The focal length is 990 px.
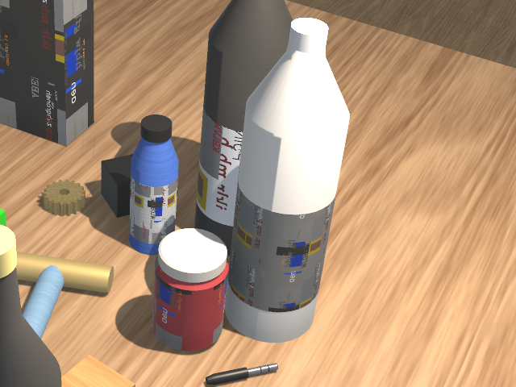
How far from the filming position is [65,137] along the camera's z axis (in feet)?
3.777

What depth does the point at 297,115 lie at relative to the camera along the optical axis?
795 mm

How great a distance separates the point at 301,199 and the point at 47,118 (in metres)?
0.429

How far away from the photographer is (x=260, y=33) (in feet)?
2.915

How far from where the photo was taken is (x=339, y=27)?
1.472m

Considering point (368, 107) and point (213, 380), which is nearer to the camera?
point (213, 380)

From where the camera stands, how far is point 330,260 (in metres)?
1.042

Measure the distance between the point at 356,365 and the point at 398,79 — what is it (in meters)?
0.552

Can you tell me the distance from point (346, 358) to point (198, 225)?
0.218m

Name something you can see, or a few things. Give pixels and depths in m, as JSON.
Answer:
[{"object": "bottle", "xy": [153, 185], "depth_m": 0.967}]

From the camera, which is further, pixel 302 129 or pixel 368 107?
pixel 368 107

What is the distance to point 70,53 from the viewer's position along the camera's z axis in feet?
3.600

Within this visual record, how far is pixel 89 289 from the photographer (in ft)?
3.149

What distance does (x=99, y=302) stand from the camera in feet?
3.141

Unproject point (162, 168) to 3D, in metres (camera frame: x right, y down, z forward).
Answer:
(-0.093, -0.025, 0.959)

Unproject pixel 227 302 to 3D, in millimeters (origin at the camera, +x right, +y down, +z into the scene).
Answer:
(-29, 105, 949)

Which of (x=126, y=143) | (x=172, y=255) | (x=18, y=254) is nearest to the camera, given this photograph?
(x=172, y=255)

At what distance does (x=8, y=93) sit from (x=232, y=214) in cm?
33.6
